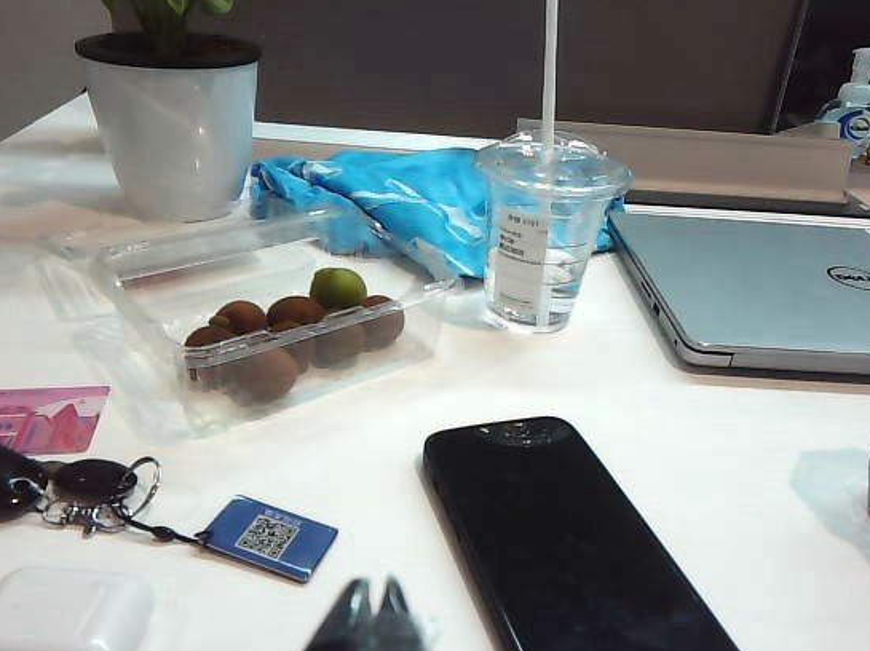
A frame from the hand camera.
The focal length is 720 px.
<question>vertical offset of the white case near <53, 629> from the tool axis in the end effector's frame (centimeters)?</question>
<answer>down by 12.1</answer>
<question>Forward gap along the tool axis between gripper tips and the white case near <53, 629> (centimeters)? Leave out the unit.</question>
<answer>9.0</answer>
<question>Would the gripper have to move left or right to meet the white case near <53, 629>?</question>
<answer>left</answer>
